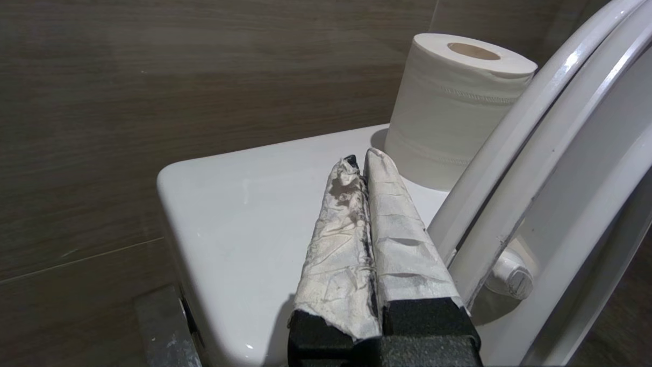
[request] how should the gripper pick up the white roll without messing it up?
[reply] hold it gently around its sides so the soft roll doesn't get crushed.
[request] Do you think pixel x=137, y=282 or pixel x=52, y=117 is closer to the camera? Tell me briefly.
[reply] Pixel x=52, y=117 is closer to the camera.
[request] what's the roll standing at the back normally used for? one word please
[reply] wiping
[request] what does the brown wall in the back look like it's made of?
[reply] wood-look tile
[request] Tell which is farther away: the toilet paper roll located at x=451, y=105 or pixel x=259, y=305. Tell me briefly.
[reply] The farther one is the toilet paper roll located at x=451, y=105.
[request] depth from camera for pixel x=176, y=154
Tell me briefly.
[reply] I'd estimate 37.2 centimetres.
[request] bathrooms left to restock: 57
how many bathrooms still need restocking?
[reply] there are 57 bathrooms left to restock.
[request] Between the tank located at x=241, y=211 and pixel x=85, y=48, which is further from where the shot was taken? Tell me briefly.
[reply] Pixel x=85, y=48 is the farther one.
